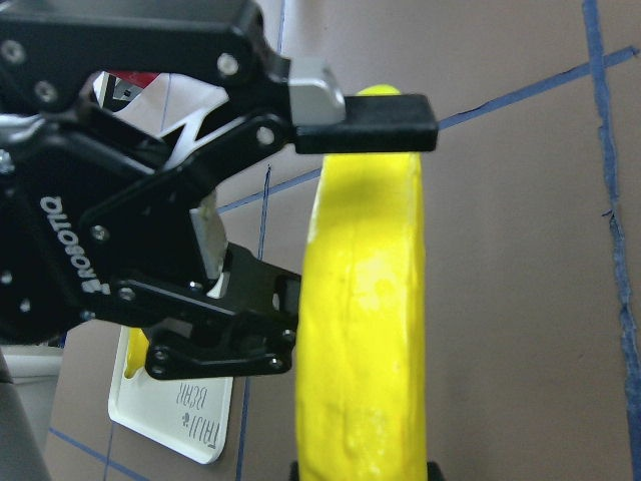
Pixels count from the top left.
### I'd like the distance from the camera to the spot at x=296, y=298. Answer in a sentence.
From where the picture was taken, the spot at x=296, y=298 is about 20.2 centimeters away.

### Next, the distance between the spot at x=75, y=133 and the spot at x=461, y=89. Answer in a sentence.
The direct distance between the spot at x=75, y=133 and the spot at x=461, y=89 works out to 35.8 centimeters.

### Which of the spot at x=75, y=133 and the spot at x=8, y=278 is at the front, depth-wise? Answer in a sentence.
Looking at the spot at x=75, y=133 and the spot at x=8, y=278, the camera sits closer to the spot at x=75, y=133.

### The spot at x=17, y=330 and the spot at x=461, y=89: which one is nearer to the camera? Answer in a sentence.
In the comparison between the spot at x=17, y=330 and the spot at x=461, y=89, the closer to the camera is the spot at x=17, y=330.

